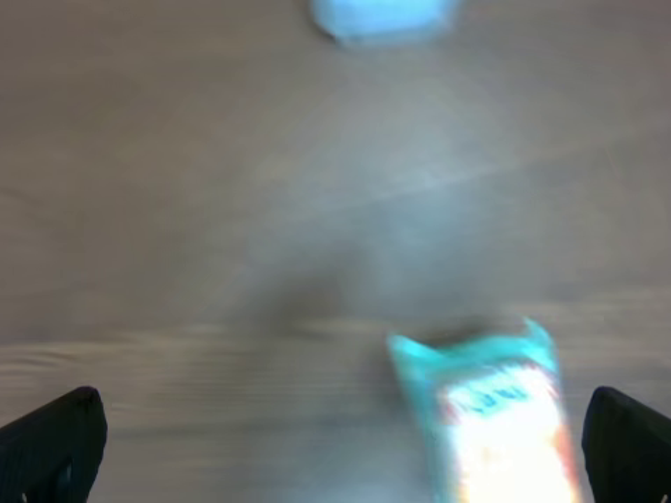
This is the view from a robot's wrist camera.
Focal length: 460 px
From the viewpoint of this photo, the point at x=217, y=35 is 35.1 cm away.
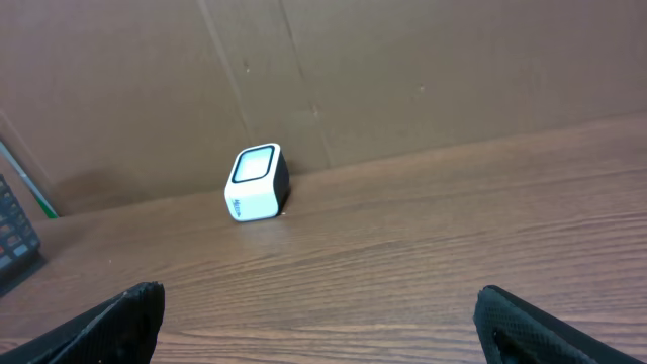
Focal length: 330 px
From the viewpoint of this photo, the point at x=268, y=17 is 55.3 cm away.
